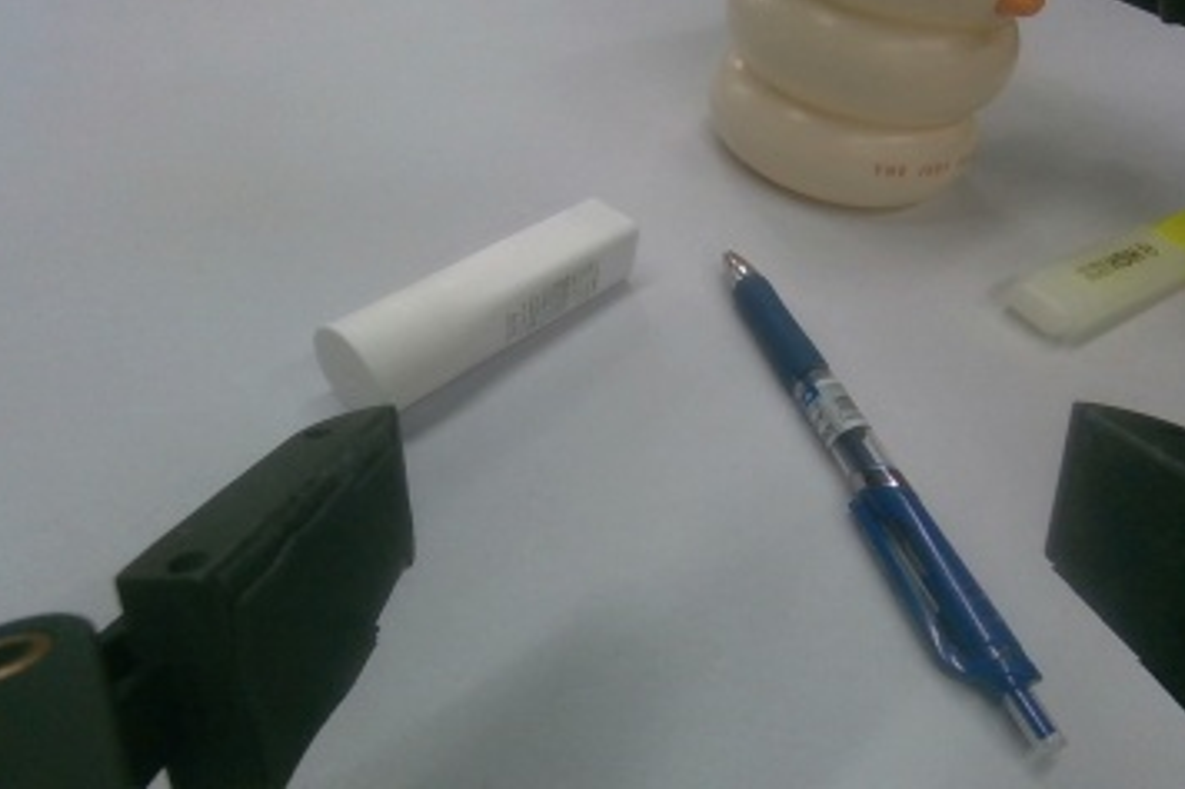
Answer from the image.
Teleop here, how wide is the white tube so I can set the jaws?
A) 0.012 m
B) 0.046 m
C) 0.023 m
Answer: C) 0.023 m
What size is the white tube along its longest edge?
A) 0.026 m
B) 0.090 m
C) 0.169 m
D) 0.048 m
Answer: B) 0.090 m
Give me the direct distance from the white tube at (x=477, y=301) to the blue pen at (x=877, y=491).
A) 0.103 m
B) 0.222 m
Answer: A) 0.103 m
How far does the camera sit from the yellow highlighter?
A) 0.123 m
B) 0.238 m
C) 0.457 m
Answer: B) 0.238 m
